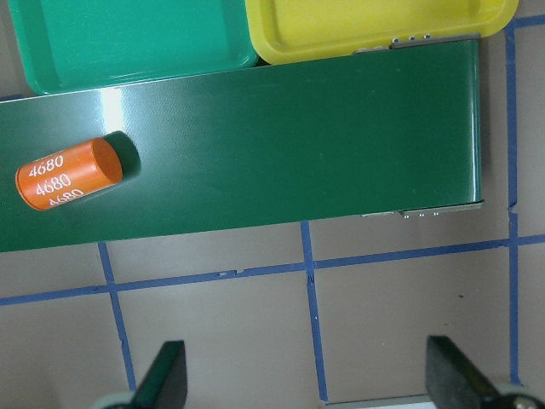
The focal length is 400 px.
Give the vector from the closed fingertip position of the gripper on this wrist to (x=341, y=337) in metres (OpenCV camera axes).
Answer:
(0.072, 0.109, 0.337)

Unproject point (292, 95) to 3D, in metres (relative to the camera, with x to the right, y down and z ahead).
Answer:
(0.017, -0.102, 0.370)

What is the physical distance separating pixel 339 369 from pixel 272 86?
0.36 m

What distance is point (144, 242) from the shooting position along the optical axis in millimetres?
481

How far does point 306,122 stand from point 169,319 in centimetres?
30.3

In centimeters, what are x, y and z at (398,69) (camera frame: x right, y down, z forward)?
(11.4, -12.3, 36.2)

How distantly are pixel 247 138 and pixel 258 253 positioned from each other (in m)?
0.16

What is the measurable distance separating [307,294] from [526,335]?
27.6cm

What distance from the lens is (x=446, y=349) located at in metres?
0.13

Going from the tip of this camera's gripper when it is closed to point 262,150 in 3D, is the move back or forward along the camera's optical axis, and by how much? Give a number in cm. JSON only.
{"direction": "forward", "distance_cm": 22.0}

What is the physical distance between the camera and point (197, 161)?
38.5 cm

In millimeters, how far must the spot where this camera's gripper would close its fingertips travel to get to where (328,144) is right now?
249

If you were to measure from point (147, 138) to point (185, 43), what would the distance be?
122 mm

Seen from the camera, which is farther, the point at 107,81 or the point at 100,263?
the point at 100,263

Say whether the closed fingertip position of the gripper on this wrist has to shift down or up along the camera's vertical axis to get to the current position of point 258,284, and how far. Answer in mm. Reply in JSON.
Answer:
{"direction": "down", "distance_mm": 40}

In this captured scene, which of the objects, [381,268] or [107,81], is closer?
[107,81]

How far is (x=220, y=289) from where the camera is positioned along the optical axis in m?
0.49

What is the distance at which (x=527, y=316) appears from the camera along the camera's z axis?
48.2 cm

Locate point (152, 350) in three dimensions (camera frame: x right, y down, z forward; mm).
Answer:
(-157, 189, 512)

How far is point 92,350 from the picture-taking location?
515 mm

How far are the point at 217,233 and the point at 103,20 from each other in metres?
0.27

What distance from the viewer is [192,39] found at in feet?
1.41

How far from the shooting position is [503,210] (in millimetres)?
456

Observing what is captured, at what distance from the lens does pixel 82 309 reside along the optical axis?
0.50m

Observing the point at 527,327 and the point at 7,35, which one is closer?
the point at 7,35
